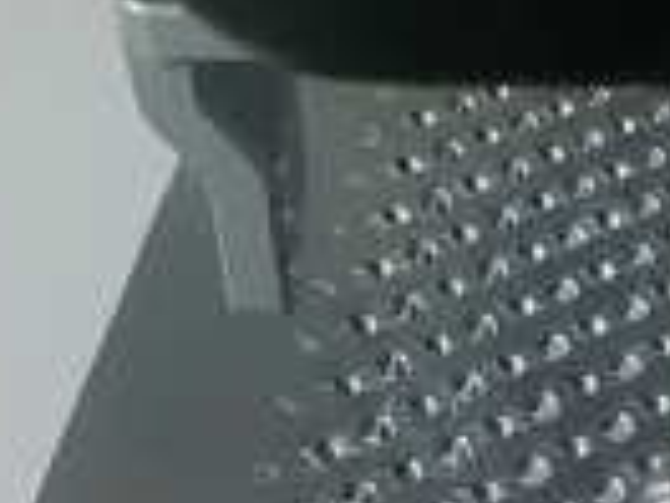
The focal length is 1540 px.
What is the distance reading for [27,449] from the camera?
0.376 m

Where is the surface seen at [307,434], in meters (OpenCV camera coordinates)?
(-0.007, 0.045, 0.383)

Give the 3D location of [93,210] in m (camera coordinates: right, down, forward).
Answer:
(-0.066, -0.011, 0.431)

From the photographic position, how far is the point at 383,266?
16.60 inches

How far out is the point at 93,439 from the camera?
14.77 inches

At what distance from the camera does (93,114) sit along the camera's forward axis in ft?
1.487

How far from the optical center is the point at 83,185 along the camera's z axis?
17.14 inches

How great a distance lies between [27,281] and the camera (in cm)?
41.1

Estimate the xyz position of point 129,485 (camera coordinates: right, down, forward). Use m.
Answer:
(-0.048, 0.055, 0.369)

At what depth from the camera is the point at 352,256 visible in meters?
0.420

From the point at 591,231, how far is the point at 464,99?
2.32 inches

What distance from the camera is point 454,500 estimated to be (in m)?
0.377

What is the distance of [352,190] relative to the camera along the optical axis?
17.13 inches
